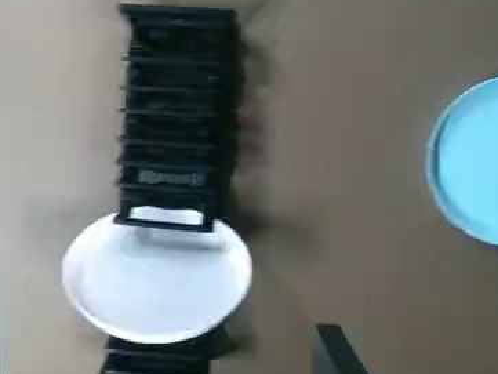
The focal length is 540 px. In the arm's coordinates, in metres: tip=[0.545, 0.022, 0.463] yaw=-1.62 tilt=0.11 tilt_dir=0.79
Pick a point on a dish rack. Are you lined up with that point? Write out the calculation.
Dish rack: pixel (177, 86)
Where the gripper would land: (213, 176)
Gap right in the picture ≈ -0.039 m
Gap up in the picture ≈ 0.097 m
Picture right, in the arm's axes = (cos(yaw), sin(yaw)) = (cos(-1.62), sin(-1.62)) = (-0.049, -0.999)
Picture up, in the arm's axes = (-sin(yaw), cos(yaw)) = (0.999, -0.049)
Move = gap right × picture right + gap up × picture up = -0.039 × (-0.049, -0.999) + 0.097 × (0.999, -0.049) = (0.099, 0.034) m
Target = tip + move = (0.545, 0.022) + (0.099, 0.034) = (0.644, 0.056) m
Distance to move = √(0.099² + 0.034²) = 0.105 m
Lined up (within 0.02 m)? 0.105 ≥ 0.02, so no
